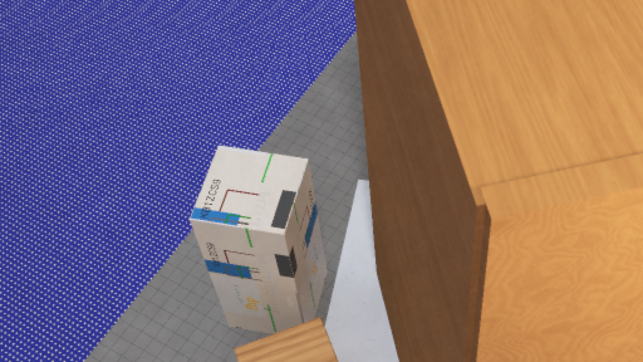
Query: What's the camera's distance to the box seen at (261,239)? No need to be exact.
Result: 0.74 m.
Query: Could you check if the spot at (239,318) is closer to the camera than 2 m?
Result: Yes.
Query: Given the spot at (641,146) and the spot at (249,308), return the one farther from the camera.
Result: The spot at (249,308).
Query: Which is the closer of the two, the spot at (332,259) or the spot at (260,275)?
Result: The spot at (260,275).
